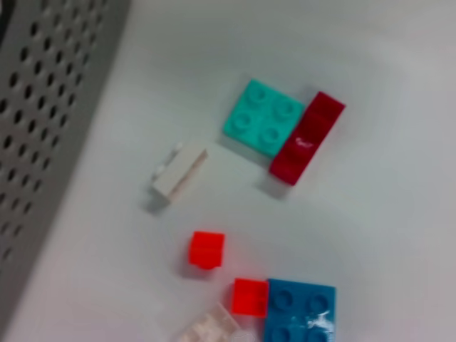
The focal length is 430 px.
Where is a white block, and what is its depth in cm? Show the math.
Position in the image: (169, 181)
Edges: (159, 193), (198, 143)
Span in the image = √((198 − 159)² + (193 − 143)²) = 63 px
Real span ≈ 3.1 cm
Depth = focal length × real span ÷ span in the image = 430 × 3.1 ÷ 63 = 21.2 cm
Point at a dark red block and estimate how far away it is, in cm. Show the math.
Position in the image: (322, 113)
Edges: (280, 178), (331, 98)
Span in the image = √((331 − 280)² + (178 − 98)²) = 95 px
Real span ≈ 4.8 cm
Depth = focal length × real span ÷ span in the image = 430 × 4.8 ÷ 95 = 21.7 cm
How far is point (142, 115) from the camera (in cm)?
23.2
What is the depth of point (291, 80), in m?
0.233
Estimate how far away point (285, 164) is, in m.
0.213
